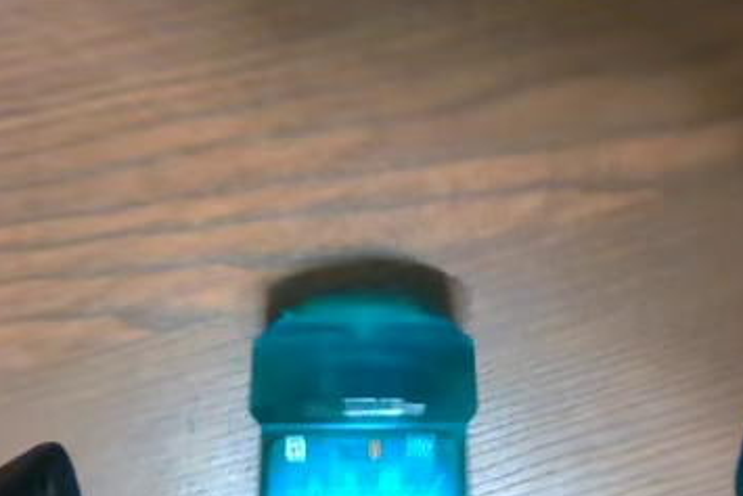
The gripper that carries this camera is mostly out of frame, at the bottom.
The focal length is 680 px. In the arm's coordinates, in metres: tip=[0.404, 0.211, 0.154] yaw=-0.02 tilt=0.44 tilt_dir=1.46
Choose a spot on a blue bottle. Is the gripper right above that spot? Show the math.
Blue bottle: pixel (365, 350)
Going straight down, the gripper lands at: (375, 352)
Offset right in the picture ≈ -0.004 m
Offset up in the picture ≈ 0.000 m
Picture right, in the arm's axes = (cos(yaw), sin(yaw)) = (cos(-0.02), sin(-0.02)) = (1.000, -0.020)
Picture up, in the arm's axes = (-sin(yaw), cos(yaw)) = (0.020, 1.000)
Move = offset right × picture right + offset up × picture up = -0.004 × (1.000, -0.020) + 0.000 × (0.020, 1.000) = (-0.004, 0.000) m
Goal = tip + move = (0.404, 0.211) + (-0.004, 0.000) = (0.400, 0.211) m
Distance to move = √((-0.004)² + 0.000²) = 0.004 m
Lined up (within 0.02 m)? 0.004 < 0.02, so yes
